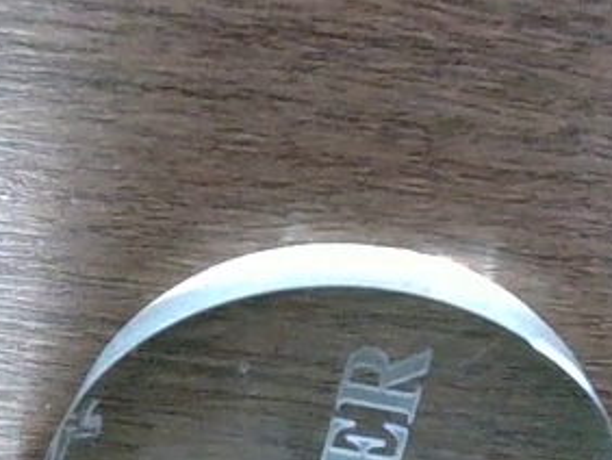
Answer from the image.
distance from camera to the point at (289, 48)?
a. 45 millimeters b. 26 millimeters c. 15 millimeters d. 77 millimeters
d.
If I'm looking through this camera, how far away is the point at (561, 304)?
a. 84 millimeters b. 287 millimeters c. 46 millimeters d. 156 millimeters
a.
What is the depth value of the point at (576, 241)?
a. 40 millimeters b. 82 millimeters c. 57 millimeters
b.
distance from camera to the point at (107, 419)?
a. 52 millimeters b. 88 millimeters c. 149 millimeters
b.
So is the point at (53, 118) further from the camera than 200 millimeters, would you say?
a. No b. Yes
a.
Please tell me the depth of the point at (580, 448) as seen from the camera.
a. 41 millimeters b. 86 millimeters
b.
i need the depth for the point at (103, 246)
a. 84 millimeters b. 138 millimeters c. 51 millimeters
a.
